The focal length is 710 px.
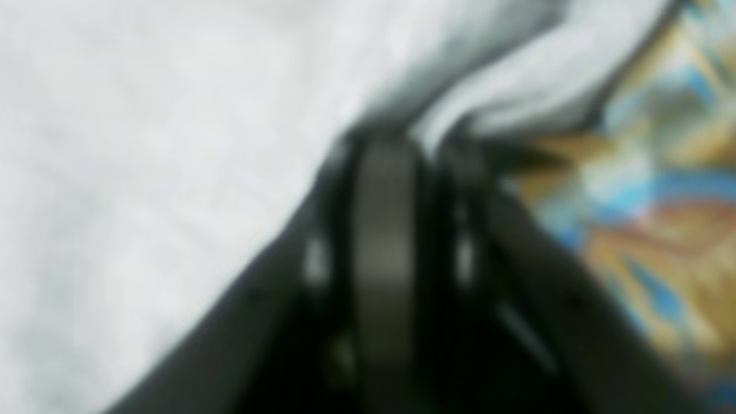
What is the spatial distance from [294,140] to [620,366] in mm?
81

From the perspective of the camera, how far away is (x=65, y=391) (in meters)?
0.134

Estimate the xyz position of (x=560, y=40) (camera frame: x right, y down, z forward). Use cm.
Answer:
(3.5, -3.0, 12.7)

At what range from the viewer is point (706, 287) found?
0.393 feet

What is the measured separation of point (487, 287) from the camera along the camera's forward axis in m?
0.088

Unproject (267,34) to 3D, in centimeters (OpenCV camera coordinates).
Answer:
(-1.9, -3.3, 13.9)

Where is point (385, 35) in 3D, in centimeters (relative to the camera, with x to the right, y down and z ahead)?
(0.3, -3.1, 12.8)

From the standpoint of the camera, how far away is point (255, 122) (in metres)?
0.137

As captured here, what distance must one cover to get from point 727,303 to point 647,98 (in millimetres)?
39

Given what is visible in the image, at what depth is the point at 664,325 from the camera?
12.0 cm

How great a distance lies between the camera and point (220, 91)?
0.455 feet

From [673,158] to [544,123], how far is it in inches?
0.94

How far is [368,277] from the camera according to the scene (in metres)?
0.091

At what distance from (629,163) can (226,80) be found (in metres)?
0.077

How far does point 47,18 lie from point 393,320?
0.101m

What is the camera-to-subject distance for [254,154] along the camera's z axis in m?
0.136

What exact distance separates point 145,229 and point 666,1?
0.105 meters

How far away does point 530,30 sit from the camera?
12.6 centimetres
